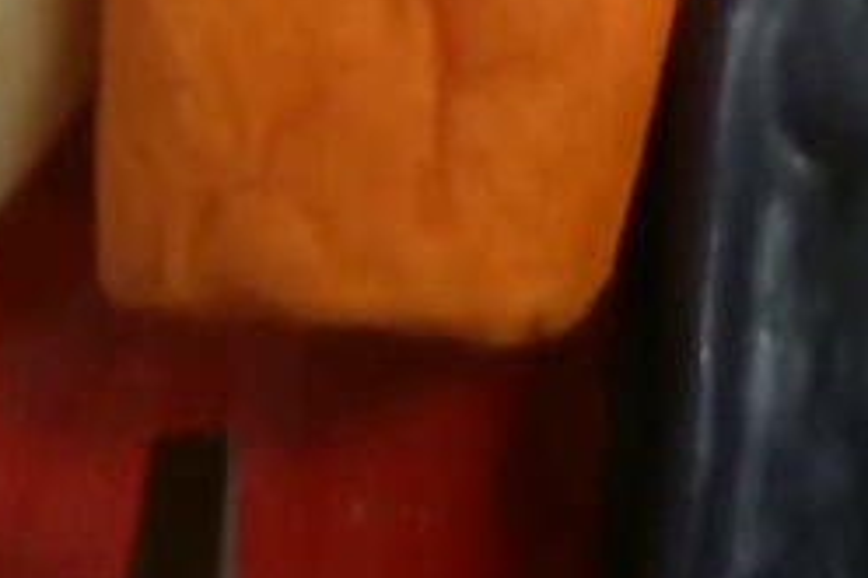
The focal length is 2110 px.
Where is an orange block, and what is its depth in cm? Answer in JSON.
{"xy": [383, 43], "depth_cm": 18.2}
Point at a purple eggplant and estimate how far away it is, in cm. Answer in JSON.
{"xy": [817, 425], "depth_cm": 20.0}
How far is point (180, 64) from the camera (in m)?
0.19
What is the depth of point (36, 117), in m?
0.21
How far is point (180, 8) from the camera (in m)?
0.18
